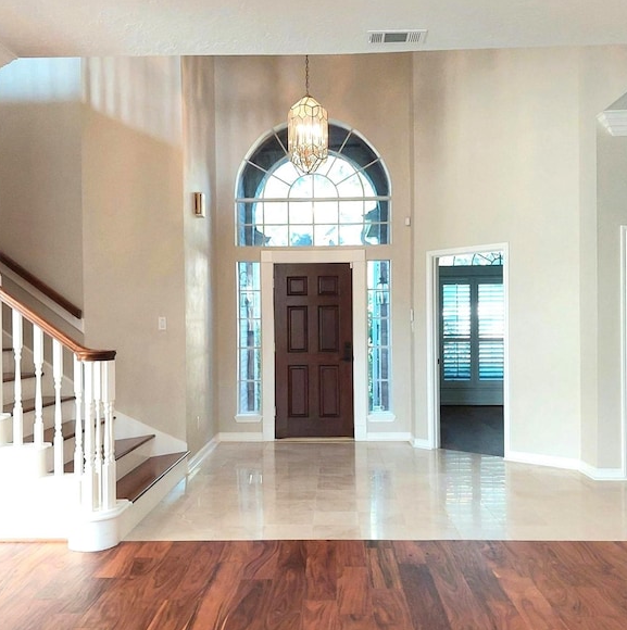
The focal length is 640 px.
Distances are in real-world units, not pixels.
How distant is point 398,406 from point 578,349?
2.24m

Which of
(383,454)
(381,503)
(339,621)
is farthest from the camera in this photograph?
(383,454)

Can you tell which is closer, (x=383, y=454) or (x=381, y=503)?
(x=381, y=503)

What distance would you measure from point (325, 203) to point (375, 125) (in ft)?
3.42

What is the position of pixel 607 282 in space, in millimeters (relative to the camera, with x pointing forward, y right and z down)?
(5233, 2405, -261)

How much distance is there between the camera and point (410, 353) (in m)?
7.17

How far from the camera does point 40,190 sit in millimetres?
4966

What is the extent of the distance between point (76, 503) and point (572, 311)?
4289 millimetres

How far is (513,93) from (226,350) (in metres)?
3.97

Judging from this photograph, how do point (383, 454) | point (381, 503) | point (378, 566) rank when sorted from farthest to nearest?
1. point (383, 454)
2. point (381, 503)
3. point (378, 566)

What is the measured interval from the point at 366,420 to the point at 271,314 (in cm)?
162

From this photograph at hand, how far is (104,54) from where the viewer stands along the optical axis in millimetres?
3677

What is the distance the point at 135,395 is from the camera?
17.3 ft

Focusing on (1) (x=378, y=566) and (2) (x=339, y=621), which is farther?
(1) (x=378, y=566)

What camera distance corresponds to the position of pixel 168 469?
479cm

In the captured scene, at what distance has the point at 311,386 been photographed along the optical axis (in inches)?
286

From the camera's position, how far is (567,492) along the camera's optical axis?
481cm

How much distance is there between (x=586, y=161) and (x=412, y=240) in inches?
84.6

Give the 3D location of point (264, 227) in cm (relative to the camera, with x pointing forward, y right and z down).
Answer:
(734, -56, -101)

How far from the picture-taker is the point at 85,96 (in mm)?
4953

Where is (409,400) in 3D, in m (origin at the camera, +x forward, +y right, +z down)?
(7.19, 1.08, 0.96)

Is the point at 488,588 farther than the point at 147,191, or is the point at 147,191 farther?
the point at 147,191

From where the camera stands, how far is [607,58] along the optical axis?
503 cm
